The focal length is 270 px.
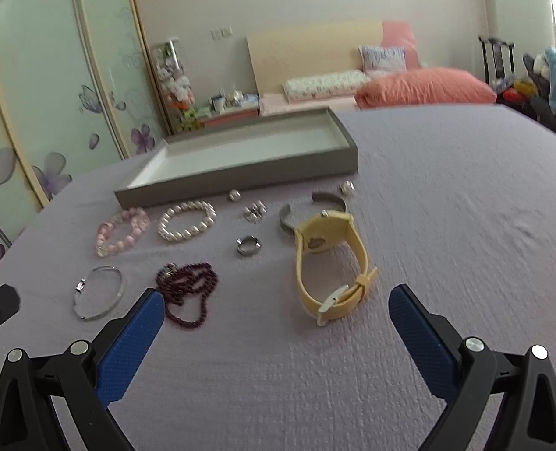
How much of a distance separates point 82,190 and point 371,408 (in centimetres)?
62.2

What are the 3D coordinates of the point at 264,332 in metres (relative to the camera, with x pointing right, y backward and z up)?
(-0.009, -0.170, -0.072)

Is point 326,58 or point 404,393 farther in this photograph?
point 326,58

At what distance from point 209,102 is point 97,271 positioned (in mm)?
2249

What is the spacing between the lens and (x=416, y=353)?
0.080 m

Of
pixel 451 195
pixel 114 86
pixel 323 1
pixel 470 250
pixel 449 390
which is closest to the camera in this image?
pixel 449 390

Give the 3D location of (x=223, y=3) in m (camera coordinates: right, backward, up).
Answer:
(-0.452, -1.637, 1.829)

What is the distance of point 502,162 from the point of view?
0.882 ft

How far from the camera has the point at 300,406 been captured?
126 millimetres

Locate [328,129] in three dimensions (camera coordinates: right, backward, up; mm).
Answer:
(86, -435, 163)

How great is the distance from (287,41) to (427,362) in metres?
2.339

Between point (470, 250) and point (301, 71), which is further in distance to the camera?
point (301, 71)

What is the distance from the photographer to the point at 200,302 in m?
0.199

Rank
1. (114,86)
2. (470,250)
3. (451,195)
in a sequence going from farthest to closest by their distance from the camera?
(114,86)
(451,195)
(470,250)

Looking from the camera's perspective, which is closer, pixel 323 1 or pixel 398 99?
pixel 398 99

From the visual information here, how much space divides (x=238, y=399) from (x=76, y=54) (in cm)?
178.3

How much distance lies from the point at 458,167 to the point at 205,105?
2.262 metres

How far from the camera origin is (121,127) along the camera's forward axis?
4.863 feet

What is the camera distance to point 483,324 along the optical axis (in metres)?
0.132

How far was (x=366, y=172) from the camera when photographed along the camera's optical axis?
0.306m

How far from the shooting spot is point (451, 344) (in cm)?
6.4

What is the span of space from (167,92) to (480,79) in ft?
10.425

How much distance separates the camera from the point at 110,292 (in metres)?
0.220
